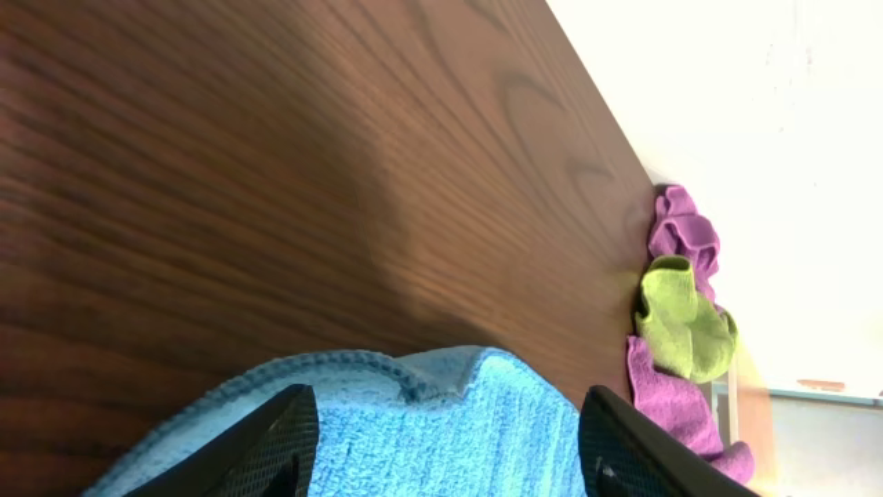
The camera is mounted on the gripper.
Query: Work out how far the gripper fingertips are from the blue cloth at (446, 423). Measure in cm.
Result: 10.4 cm
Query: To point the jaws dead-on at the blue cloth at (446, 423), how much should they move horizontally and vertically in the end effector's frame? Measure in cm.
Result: right by 0.1 cm; down by 7.8 cm
